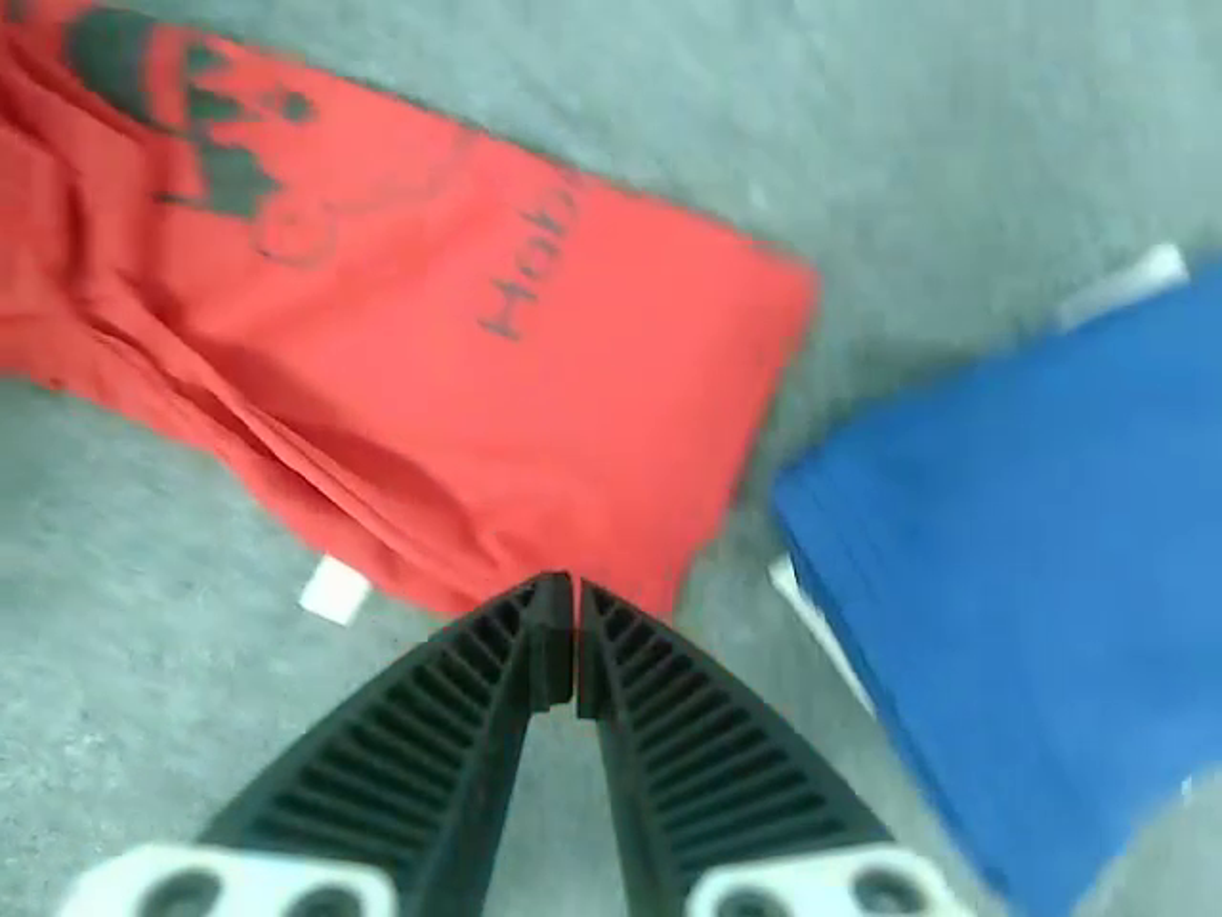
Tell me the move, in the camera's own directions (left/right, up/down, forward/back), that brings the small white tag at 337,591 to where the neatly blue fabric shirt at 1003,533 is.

right 0.201m, up 0.019m, back 0.011m

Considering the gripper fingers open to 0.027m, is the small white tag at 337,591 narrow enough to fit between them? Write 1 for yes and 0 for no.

1

